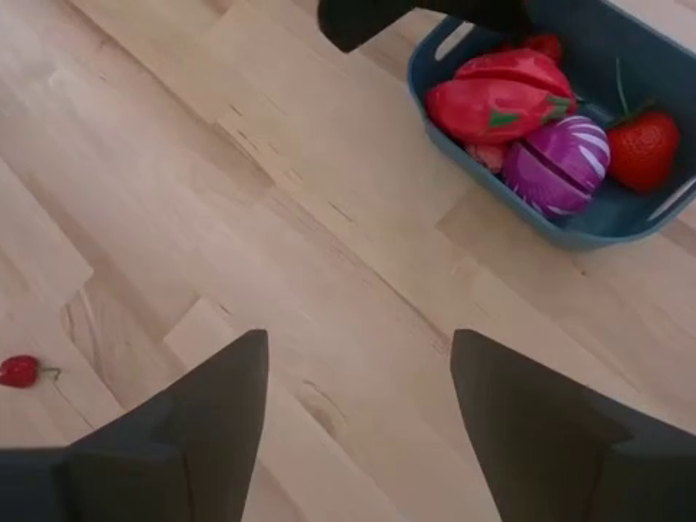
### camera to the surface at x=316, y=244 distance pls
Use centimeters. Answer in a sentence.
The surface at x=316, y=244 sits 31.1 centimeters from the camera.

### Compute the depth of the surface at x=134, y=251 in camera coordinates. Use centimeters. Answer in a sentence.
From the lens, the surface at x=134, y=251 is about 33.5 centimeters away.

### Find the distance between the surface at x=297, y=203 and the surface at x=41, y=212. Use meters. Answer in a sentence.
From the surface at x=297, y=203 to the surface at x=41, y=212 it is 0.213 meters.

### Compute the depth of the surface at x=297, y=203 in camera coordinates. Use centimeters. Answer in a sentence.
The estimated depth of the surface at x=297, y=203 from the camera is 32.0 centimeters.

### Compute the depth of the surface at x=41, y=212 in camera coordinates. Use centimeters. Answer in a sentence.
The distance between the lens and the surface at x=41, y=212 is 35.9 centimeters.

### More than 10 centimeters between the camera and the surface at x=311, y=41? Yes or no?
Yes

